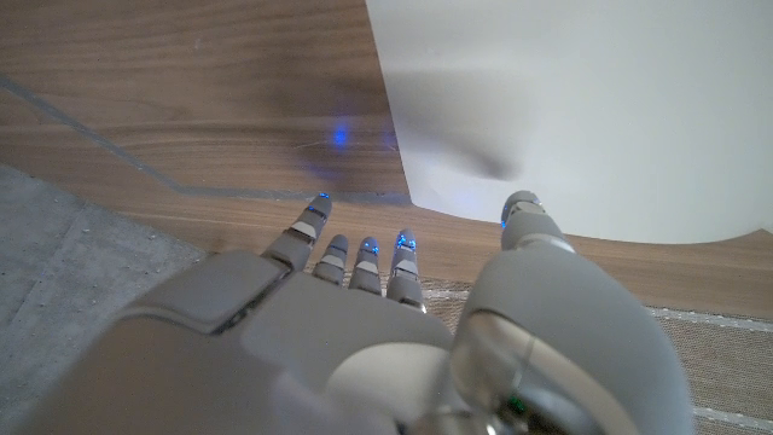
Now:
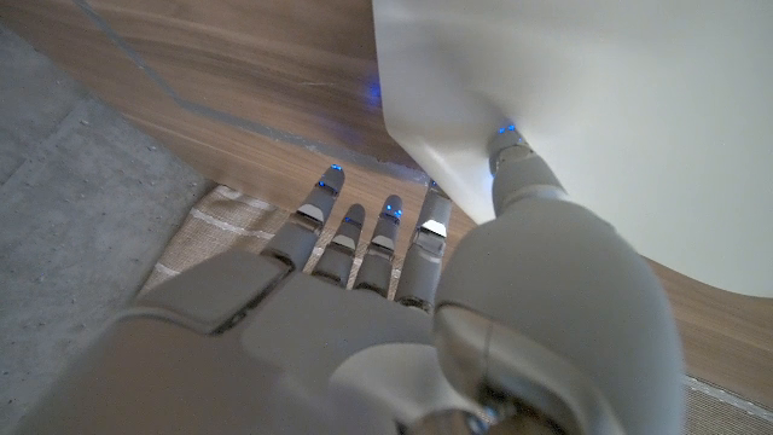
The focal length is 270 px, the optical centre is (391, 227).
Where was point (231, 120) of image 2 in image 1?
[231, 193]
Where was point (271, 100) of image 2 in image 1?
[268, 167]
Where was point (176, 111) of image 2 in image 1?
[176, 198]
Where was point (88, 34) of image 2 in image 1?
[87, 152]
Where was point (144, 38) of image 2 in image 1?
[142, 143]
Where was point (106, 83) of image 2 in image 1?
[105, 190]
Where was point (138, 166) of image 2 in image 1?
[140, 257]
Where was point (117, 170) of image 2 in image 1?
[122, 267]
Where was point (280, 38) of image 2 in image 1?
[272, 114]
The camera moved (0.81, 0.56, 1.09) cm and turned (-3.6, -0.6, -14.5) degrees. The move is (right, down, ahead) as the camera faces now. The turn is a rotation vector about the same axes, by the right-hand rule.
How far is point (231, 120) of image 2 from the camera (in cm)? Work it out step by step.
In image 1: (231, 193)
Lens distortion: small, but non-square pixels can throw off triangulation
Depth: about 21.9 cm
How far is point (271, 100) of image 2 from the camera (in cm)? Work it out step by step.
In image 1: (268, 167)
Lens distortion: small, but non-square pixels can throw off triangulation
Depth: about 17.4 cm
